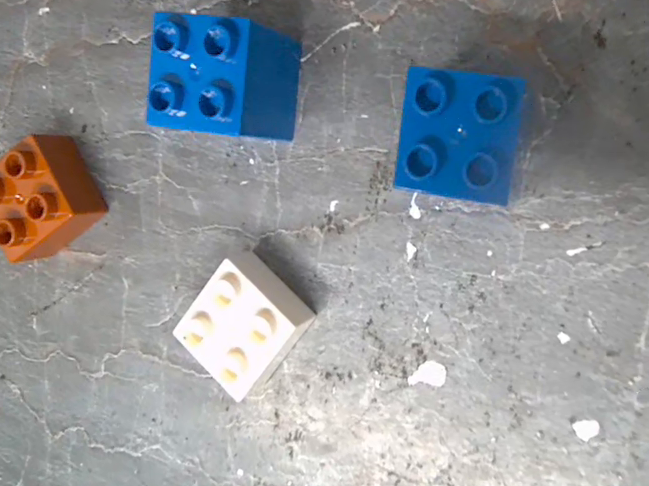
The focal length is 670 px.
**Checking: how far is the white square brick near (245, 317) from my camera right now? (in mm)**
About 216 millimetres from the camera.

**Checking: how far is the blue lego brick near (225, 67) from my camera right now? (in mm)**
About 193 millimetres from the camera.

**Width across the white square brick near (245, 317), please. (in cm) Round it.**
That'd be about 4 centimetres.

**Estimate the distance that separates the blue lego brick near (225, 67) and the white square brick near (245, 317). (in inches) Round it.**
Best guess: 3 inches.

